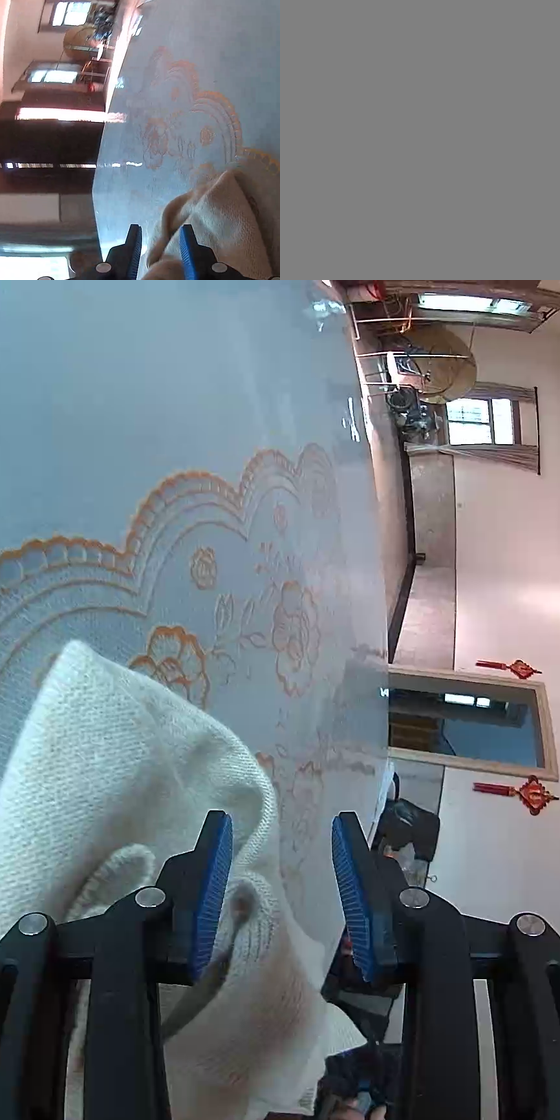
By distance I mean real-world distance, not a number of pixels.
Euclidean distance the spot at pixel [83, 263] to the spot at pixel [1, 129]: 2.67 meters
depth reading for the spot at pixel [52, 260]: 2.38 meters
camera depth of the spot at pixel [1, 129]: 2.96 meters
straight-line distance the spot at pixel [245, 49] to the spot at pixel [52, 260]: 3.24 meters
